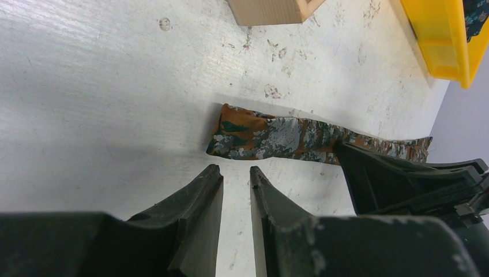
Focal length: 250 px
Is the pointing axis of your fingers within 1 centimetre of the brown-rust speckled fabric necktie? No
Report the distance the brown-rust speckled fabric necktie lies ahead of the fingertips along the gripper's heading. Give it in cm. A rough figure will do. Don't use digits. Four centimetres
